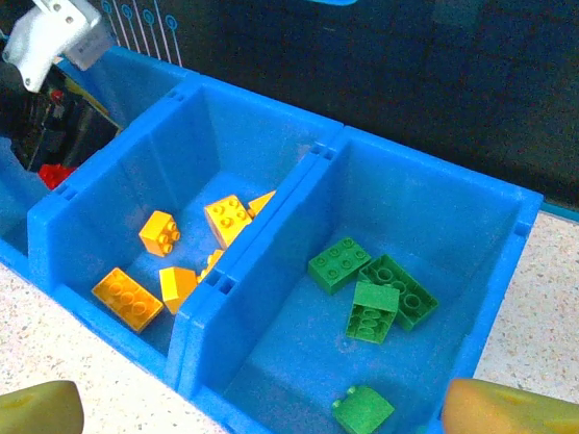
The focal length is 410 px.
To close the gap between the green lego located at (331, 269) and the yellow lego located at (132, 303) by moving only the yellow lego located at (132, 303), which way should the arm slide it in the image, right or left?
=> right
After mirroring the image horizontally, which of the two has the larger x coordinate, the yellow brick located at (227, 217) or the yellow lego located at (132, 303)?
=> the yellow lego
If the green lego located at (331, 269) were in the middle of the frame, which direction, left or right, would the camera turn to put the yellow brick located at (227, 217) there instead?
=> left
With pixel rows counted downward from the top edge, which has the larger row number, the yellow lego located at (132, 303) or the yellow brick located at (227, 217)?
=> the yellow lego
